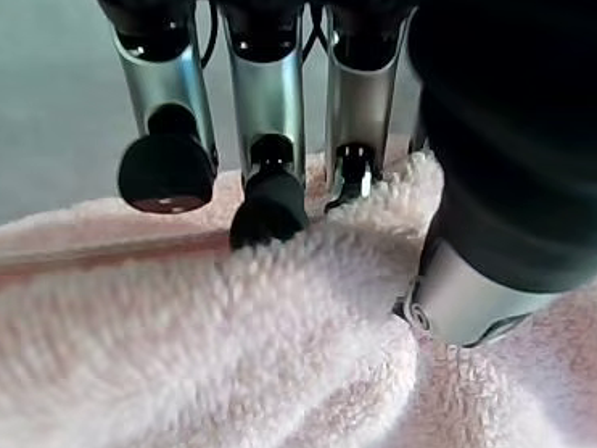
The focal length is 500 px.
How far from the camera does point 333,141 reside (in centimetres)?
13.8

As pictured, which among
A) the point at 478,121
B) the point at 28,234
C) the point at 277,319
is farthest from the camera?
the point at 28,234

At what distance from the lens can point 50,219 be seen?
0.152 meters

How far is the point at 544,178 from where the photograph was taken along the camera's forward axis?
61mm

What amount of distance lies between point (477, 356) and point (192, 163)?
0.084m

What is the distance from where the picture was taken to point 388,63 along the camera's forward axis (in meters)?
0.119

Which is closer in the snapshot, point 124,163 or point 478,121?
point 478,121

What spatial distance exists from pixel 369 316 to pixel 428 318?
0.052 ft

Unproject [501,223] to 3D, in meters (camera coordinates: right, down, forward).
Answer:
(0.030, 0.000, 0.072)

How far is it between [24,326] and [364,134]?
9.7 centimetres

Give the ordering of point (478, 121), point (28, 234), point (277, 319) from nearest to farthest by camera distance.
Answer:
point (478, 121) → point (277, 319) → point (28, 234)

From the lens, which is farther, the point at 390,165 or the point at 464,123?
the point at 390,165

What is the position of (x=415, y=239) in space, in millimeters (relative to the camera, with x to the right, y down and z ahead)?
(28, 4, 117)

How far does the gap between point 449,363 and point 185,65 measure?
3.78 inches

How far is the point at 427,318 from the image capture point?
0.110 meters

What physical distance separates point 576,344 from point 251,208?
3.50 inches

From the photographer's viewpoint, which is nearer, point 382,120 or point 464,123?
point 464,123

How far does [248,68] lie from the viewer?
12.7cm

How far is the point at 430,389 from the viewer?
0.412ft

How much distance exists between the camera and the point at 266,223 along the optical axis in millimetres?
121

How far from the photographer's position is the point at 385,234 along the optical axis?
0.119 m

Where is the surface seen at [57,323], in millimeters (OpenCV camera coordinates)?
(-58, 24, 124)

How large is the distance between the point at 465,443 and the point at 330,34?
0.350 ft
